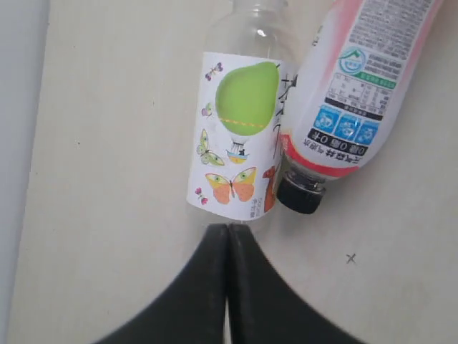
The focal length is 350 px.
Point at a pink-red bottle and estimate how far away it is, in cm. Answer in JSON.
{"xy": [351, 94], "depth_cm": 19.2}
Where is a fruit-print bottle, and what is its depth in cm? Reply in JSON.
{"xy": [240, 143], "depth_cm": 23.2}
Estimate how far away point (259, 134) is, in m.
0.229
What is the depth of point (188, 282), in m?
0.080
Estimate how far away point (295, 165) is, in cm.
22.8
